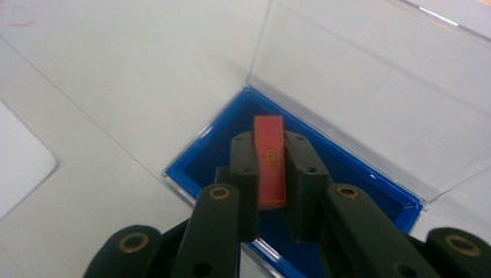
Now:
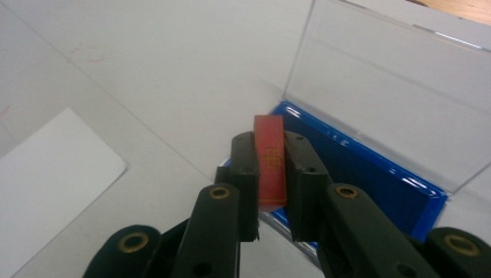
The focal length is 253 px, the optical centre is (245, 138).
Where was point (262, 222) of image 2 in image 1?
hidden
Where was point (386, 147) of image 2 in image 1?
[360, 144]
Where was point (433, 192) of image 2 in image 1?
[408, 200]
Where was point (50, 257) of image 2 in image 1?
out of view
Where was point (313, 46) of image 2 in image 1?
[287, 19]
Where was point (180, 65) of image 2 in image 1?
[128, 36]
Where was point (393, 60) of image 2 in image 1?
[375, 40]
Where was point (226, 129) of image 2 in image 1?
[180, 118]
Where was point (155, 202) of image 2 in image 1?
[92, 207]
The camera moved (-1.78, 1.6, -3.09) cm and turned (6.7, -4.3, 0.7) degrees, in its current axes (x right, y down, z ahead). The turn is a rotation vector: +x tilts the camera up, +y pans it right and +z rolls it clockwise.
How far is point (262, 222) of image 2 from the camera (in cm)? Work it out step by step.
In image 1: hidden, so can't triangulate
Estimated depth: about 18.1 cm
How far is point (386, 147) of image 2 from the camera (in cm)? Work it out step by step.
In image 1: (360, 144)
Lens distortion: small
Without the rotation = (360, 144) rotated by (-6.7, 4.3, -0.7) degrees = (385, 173)
Shift in y = 173 - 147 = 26 px
Pixels from centre = 173 - 138 = 35 px
Depth = (focal length * move down - pixels from centre * move ahead) / shift = (253 * 1.6 - 35 * (-3.09)) / 26 = (404.8 - (-108.15)) / 26 = 512.95 / 26 = 19.7 cm
